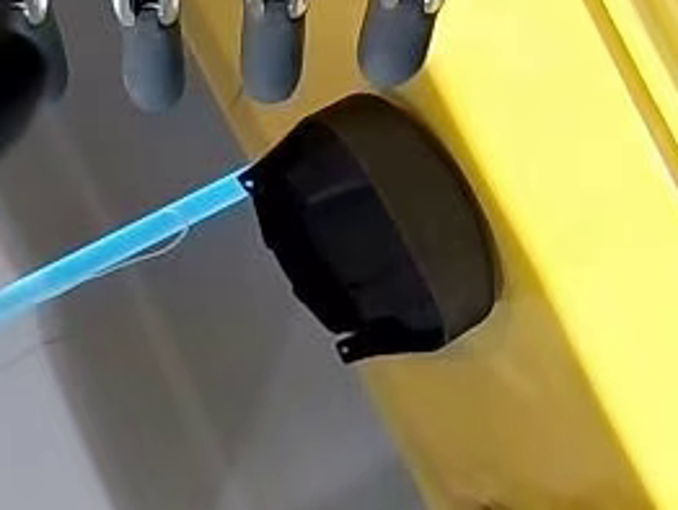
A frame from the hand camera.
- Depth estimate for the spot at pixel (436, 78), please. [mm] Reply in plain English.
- I'd say 335 millimetres.
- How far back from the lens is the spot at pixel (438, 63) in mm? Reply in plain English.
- Around 328 millimetres.
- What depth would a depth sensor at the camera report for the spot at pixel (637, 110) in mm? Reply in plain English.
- Approximately 254 millimetres.
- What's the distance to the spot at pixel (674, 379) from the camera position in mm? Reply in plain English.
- About 313 millimetres.
